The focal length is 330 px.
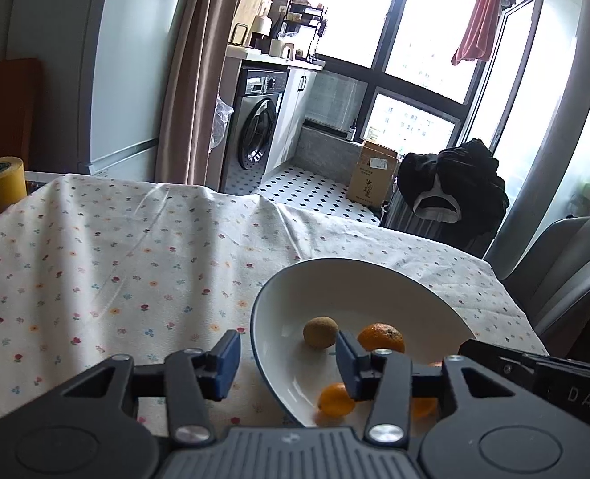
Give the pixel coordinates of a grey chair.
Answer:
(574, 264)

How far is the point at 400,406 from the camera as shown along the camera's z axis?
0.220 feet

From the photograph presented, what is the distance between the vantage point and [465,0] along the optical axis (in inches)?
72.75

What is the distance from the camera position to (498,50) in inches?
71.38

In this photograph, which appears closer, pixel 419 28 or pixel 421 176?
pixel 421 176

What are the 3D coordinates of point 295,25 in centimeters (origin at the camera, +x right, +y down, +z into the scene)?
(1.6, -177.5, 232.9)

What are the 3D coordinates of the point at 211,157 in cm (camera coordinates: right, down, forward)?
(-39.3, -39.0, 150.3)

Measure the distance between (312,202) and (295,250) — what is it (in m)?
1.944

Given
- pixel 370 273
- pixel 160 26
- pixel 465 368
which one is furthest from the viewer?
pixel 160 26

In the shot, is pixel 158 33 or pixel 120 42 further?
pixel 158 33

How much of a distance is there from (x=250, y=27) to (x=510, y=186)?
1579 millimetres

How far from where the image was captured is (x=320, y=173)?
2.817m

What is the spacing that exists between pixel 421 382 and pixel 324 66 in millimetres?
2868

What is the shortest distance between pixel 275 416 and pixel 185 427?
16.3 cm

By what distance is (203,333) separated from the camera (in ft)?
0.778

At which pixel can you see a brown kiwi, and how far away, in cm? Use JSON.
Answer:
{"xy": [320, 332], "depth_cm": 24.8}

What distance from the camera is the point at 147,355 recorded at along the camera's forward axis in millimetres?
211

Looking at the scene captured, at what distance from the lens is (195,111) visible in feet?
3.571

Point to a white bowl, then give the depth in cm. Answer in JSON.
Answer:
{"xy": [364, 282], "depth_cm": 31.3}

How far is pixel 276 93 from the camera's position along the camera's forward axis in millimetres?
1846
